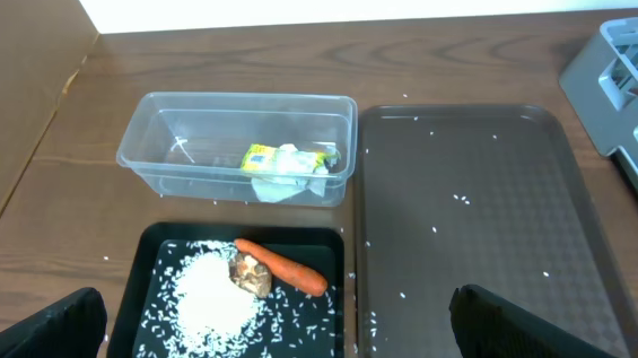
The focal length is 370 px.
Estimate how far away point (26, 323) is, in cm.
7.1
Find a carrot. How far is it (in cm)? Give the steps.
Location: (288, 270)
Endpoints: (236, 244), (325, 289)
Span in pixels = √((325 − 236)² + (289 − 244)²) = 100 px
True span ≈ 13.0 cm
Depth = focal length × true span / span in pixels = 370 × 13.0 / 100 = 48.1 cm
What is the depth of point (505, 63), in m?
0.626
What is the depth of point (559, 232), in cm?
46.3
